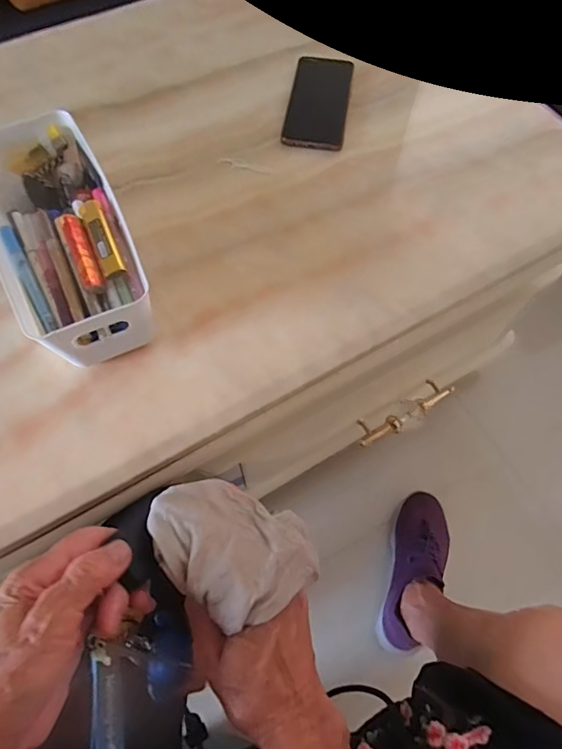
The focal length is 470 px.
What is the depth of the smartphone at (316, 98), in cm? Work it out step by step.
Opposite edges: (324, 58), (310, 148)
Actual span parallel to the image plane ~ 11.7 cm
Span in pixels = sqrt((324 - 310)**2 + (148 - 58)**2) = 91 px
Depth = focal length * actual span / span in pixels = 470 * 11.7 / 91 = 60.4 cm
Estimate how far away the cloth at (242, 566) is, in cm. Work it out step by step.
Opposite edges: (166, 488), (281, 612)
Actual span parallel to the image plane ~ 10.7 cm
Span in pixels = sqrt((281 - 166)**2 + (612 - 488)**2) = 169 px
Depth = focal length * actual span / span in pixels = 470 * 10.7 / 169 = 29.8 cm
